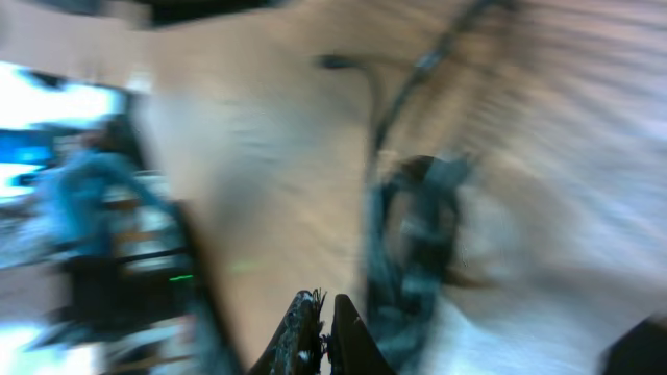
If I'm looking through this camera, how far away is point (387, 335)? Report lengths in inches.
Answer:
About 8.4 in.
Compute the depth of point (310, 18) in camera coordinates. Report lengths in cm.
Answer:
About 29.0 cm.
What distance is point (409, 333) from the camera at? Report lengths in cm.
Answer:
About 20.3 cm.
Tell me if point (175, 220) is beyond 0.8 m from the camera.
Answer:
No.
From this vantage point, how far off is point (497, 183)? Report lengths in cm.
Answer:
About 16.8 cm.
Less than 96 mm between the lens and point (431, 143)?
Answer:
No.
